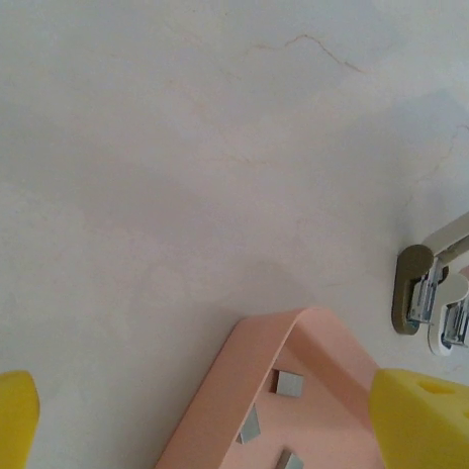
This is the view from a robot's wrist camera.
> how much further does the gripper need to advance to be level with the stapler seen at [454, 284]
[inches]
8.3 in
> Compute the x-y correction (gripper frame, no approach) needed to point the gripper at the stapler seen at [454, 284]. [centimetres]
20.9 cm right / 10.0 cm down
